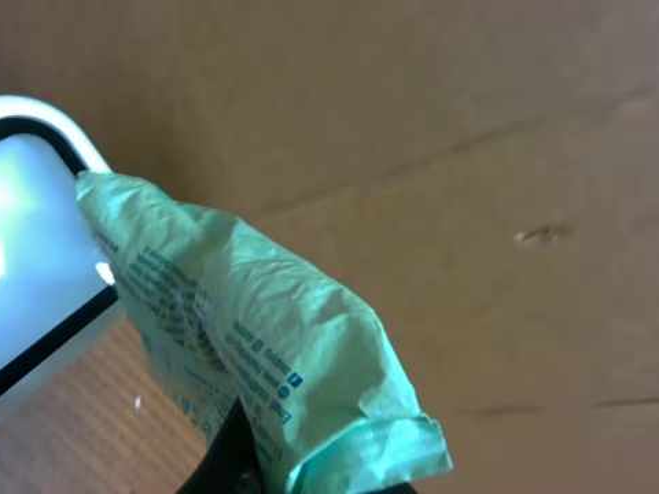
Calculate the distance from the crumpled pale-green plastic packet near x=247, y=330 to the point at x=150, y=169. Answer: 17.2 cm
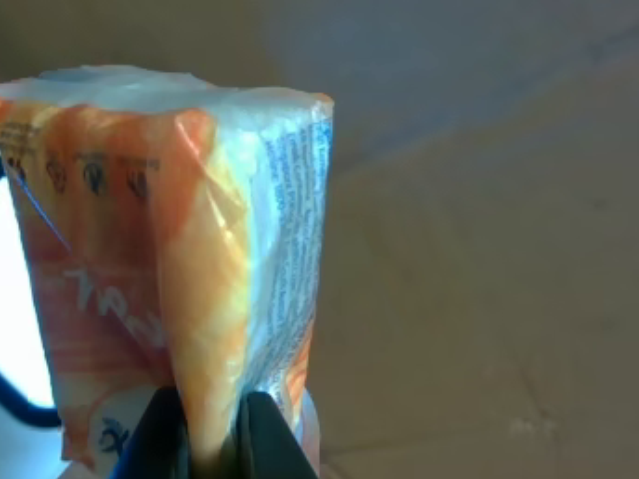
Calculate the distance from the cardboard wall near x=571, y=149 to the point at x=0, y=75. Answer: 23.3 cm
